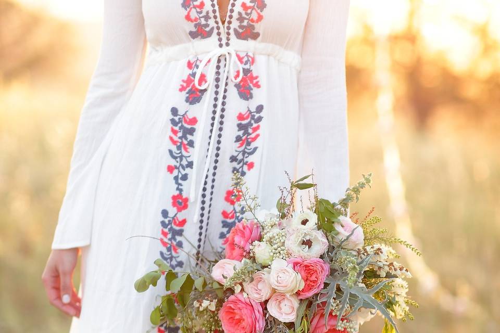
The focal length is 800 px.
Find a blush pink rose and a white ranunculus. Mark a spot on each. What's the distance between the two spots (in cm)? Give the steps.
Blush pink rose: at (310, 275), depth ≈ 134.5 cm
White ranunculus: at (306, 243), depth ≈ 139.0 cm
Difference across the image ≈ 5.0 cm
Depth difference = 139.0 − 134.5 = 4.5 cm
Distance = √(difference across the image² + depth difference²) = √(5.0² + 4.5²) = 6.7 cm
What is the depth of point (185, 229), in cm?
154.7
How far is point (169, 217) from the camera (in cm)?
154.7
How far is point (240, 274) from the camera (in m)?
1.356
